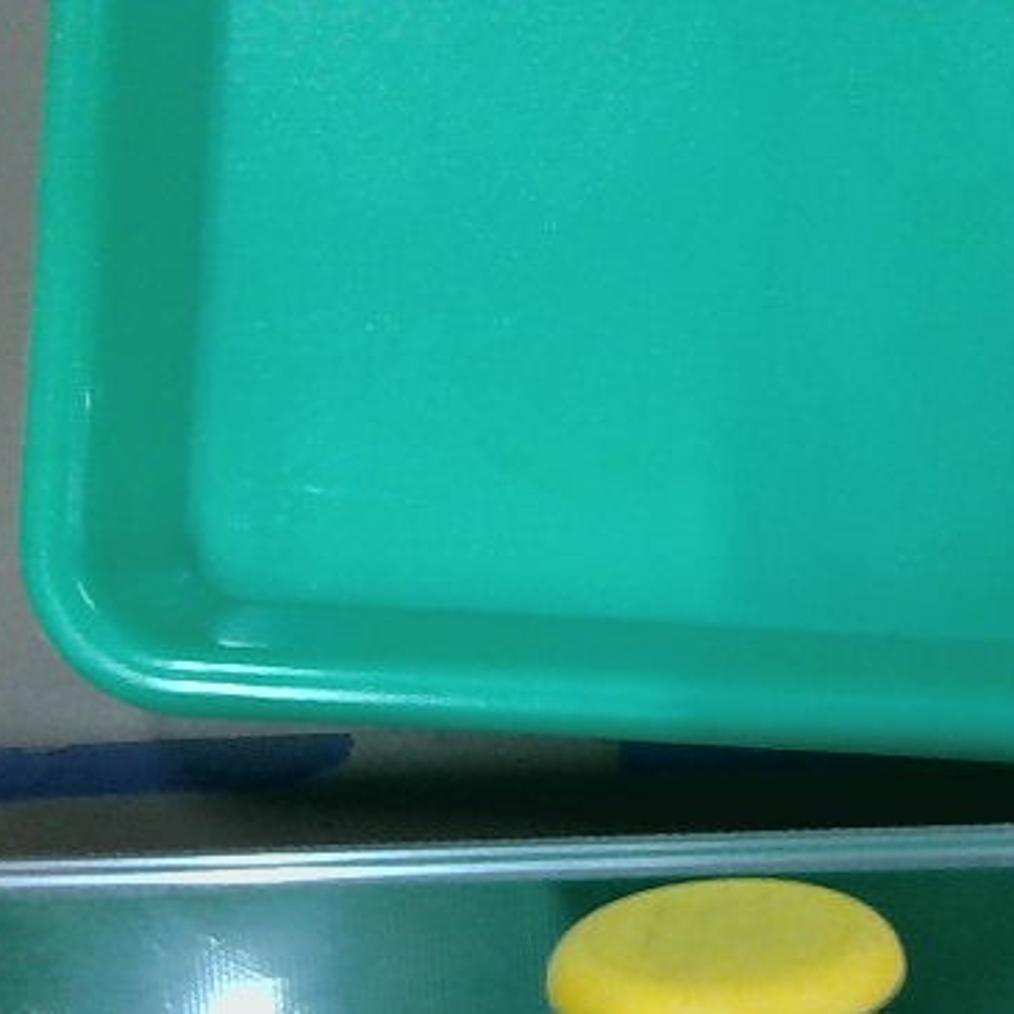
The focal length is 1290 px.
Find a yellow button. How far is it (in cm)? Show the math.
Location: (723, 979)
Endpoints: (548, 979), (901, 979)
Span in the image = 901 − 548 = 353 px
True span ≈ 4.1 cm
Depth = focal length × true span / span in the image = 1290 × 4.1 / 353 = 15.0 cm
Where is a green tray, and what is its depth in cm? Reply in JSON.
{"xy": [957, 376], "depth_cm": 24.0}
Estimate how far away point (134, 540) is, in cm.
22.8
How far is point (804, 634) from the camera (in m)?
0.239
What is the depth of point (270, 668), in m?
0.219
